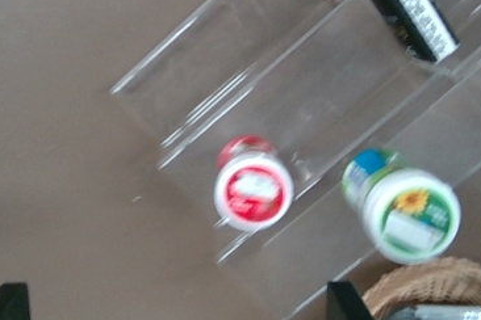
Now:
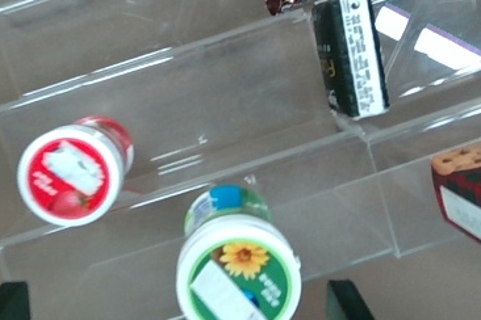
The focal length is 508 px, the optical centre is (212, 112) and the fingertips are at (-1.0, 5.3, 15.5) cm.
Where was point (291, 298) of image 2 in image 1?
[454, 212]
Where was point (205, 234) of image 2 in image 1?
[378, 197]
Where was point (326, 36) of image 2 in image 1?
[389, 10]
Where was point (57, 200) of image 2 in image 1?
[253, 211]
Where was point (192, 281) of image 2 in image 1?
[383, 230]
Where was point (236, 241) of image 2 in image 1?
[402, 192]
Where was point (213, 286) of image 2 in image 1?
[399, 227]
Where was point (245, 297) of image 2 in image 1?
[423, 224]
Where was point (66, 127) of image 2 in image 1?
[237, 160]
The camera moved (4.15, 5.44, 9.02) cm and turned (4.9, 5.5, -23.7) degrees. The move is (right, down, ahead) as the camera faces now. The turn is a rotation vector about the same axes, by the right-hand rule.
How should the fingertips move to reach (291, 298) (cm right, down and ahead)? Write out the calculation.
In image 1: (454, 212)
Lens distortion: small
Corrected for the turn = (454, 212) rotated by (-4.9, -5.5, 23.7) degrees = (336, 332)
Disparity in x = 336 - 291 = 45 px
Pixels from centre = 336 - 212 = 124 px
Depth = (focal length · move right - pixels from centre · move ahead) / disparity = (508 · 4.15 - 124 · 9.02) / 45 = (2108.2 - 1118.48) / 45 = 989.72 / 45 = 22.0 cm
Right of the camera = (x - centre x) · depth / focal length = (291 - 212) · 22.0 / 508 = 3.4 cm
Down from the camera = (y - centre y) · depth / focal length = (298 - 112) · 22.0 / 508 = 8.1 cm
Offset = (right, down, depth) - fingertips = (3.4, 8.1, 22.0) - (-1.0, 5.3, 15.5) = (4.4, 2.8, 6.5) cm
Is that point where the fingertips would close? no
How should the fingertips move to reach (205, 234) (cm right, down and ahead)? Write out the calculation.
In image 1: (378, 197)
Lens distortion: small
Corrected for the turn = (378, 197) rotated by (-4.9, -5.5, 23.7) degrees = (273, 289)
Disparity in x = 273 - 205 = 68 px
Pixels from centre = 273 - 212 = 61 px
Depth = (focal length · move right - pixels from centre · move ahead) / disparity = (508 · 4.15 - 61 · 9.02) / 68 = (2108.2 - 550.22) / 68 = 1557.98 / 68 = 22.9 cm
Right of the camera = (x - centre x) · depth / focal length = (205 - 212) · 22.9 / 508 = -0.3 cm
Down from the camera = (y - centre y) · depth / focal length = (234 - 112) · 22.9 / 508 = 5.5 cm
Offset = (right, down, depth) - fingertips = (-0.3, 5.5, 22.9) - (-1.0, 5.3, 15.5) = (0.7, 0.2, 7.4) cm
Is that point where the fingertips would close? no
